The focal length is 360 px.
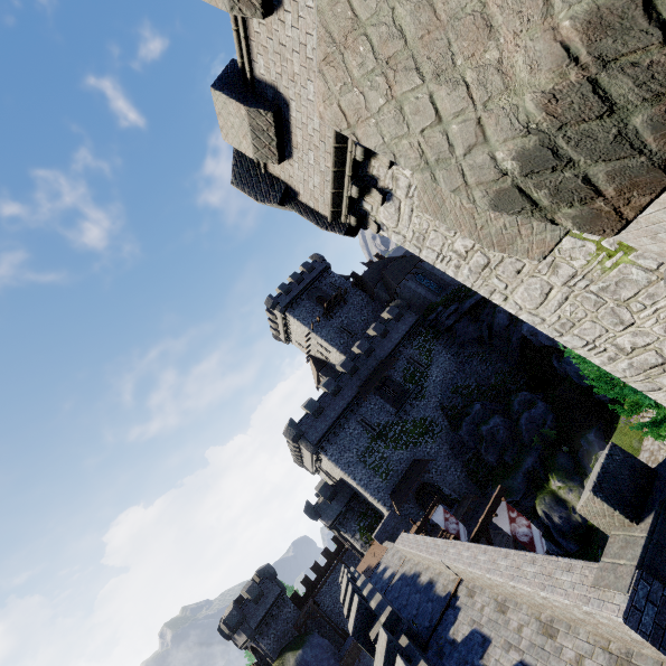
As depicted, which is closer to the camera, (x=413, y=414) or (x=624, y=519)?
(x=624, y=519)

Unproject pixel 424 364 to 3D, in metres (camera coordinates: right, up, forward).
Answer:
(10.44, -3.57, 41.19)

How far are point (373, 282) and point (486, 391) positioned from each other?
20086mm

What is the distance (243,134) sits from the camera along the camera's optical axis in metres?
8.62

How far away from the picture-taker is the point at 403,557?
2430cm

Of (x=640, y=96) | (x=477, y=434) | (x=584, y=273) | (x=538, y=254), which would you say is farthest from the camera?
(x=477, y=434)

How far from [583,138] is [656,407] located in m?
21.8

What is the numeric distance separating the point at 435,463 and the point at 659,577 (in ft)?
102

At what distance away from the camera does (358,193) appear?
8.39 m

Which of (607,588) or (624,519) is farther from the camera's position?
(624,519)

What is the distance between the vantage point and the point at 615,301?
661 cm

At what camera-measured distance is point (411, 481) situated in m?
34.9

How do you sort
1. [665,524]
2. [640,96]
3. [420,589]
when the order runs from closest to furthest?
[640,96]
[665,524]
[420,589]

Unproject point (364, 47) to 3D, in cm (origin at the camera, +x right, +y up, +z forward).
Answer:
(15, 137, 172)

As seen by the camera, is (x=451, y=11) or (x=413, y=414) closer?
(x=451, y=11)

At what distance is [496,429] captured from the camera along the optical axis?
112 feet

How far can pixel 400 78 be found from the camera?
5.63 ft

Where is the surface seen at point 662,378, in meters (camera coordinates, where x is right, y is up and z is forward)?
(6.37, -0.89, 7.12)

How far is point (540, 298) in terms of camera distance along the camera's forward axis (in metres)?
7.60

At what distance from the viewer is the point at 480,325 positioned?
4220 cm

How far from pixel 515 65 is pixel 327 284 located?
51409 millimetres

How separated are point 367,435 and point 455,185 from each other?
1468 inches

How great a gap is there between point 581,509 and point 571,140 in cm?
952
